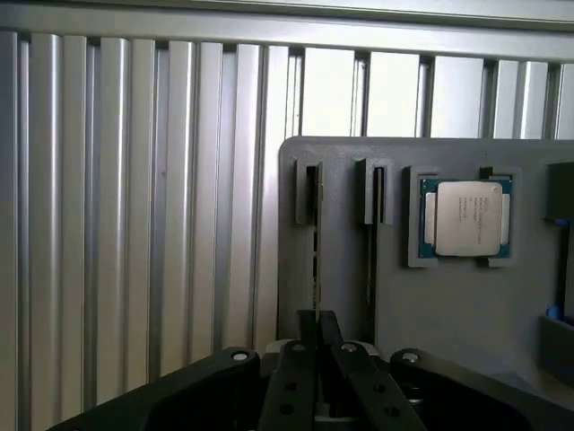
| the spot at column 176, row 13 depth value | 21 cm |
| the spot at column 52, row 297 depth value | 21 cm |
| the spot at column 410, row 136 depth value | 21 cm |
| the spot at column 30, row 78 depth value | 21 cm |
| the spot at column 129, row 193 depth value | 21 cm |
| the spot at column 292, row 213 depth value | 21 cm |
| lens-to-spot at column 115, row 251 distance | 21 cm |
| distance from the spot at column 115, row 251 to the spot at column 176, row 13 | 15 cm |
